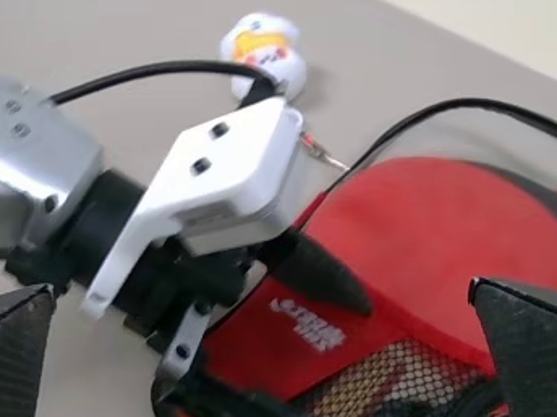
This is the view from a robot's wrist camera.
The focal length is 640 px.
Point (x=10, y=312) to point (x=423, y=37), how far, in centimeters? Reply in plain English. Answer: 49.8cm or so.
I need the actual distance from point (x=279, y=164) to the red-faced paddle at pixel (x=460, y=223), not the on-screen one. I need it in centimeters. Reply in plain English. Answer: Approximately 18.6cm.
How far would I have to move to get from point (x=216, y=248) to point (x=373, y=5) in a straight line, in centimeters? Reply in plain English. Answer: It's about 39.4cm.
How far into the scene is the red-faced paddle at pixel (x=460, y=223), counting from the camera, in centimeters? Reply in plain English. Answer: Maybe 36.4cm.
